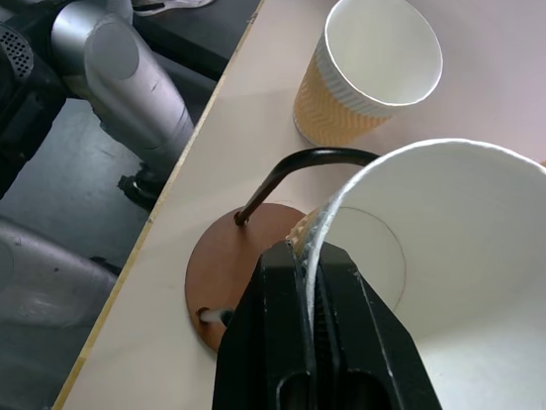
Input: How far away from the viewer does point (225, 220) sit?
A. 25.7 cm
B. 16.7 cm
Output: A
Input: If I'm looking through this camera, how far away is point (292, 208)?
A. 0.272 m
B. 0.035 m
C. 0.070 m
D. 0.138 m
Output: A
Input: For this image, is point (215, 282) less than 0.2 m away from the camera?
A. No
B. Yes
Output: A
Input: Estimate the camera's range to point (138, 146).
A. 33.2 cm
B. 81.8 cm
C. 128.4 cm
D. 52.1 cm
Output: D
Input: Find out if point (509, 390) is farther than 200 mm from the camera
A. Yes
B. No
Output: B
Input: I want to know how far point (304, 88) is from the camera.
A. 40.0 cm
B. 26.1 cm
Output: B
